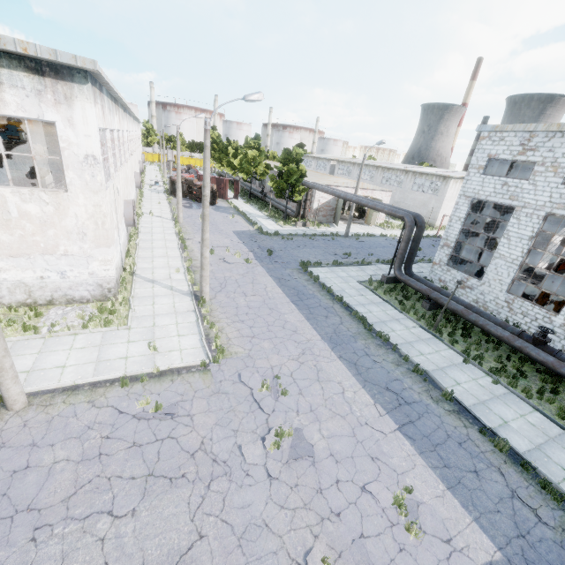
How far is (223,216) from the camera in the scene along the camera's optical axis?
34531mm

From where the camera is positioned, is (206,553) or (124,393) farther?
(124,393)

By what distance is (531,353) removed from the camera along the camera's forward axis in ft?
43.5

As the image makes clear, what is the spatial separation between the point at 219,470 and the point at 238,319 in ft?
25.0

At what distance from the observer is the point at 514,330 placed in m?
14.9

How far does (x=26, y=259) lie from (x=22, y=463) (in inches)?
350

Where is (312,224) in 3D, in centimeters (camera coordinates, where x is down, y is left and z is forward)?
(-747, -394, 3650)

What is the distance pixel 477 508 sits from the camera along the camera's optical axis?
7.72 meters

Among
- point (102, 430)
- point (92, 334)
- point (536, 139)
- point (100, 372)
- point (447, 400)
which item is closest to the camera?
point (102, 430)

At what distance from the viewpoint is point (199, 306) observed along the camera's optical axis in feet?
49.9

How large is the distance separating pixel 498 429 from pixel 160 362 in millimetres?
12869

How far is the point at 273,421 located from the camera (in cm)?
938

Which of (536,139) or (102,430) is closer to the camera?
(102,430)

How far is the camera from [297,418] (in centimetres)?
960

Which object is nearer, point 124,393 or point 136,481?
point 136,481

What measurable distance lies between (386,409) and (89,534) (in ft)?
30.0

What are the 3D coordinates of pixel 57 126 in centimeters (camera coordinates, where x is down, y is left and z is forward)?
(-604, 870, 1095)

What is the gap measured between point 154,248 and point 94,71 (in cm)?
1300

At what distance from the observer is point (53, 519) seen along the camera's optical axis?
6.35 m

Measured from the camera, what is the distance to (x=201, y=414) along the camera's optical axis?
9273 millimetres

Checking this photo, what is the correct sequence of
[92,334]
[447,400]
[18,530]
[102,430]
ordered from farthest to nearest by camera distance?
[92,334]
[447,400]
[102,430]
[18,530]

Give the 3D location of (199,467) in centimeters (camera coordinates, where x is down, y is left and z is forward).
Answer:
(508, 229, 777)

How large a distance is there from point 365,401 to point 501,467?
4.34 metres
